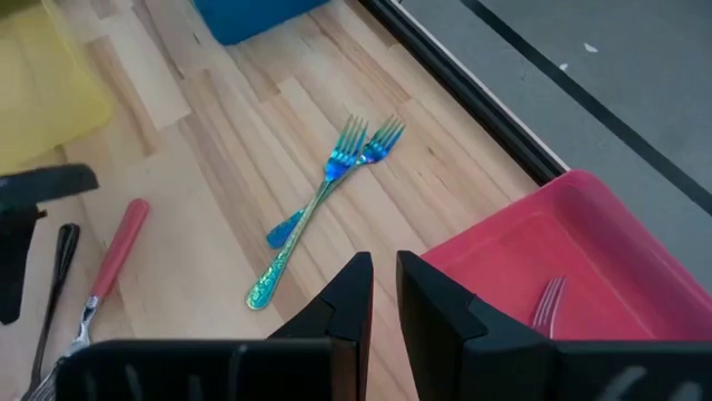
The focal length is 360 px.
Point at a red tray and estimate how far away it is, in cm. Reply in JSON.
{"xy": [567, 233], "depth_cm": 33.3}
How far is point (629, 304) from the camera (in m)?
0.30
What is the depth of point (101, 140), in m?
0.39
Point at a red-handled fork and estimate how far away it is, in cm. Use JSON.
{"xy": [137, 211], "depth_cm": 34.8}
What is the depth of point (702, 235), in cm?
121.5
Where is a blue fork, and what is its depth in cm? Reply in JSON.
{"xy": [345, 157], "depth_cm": 36.8}
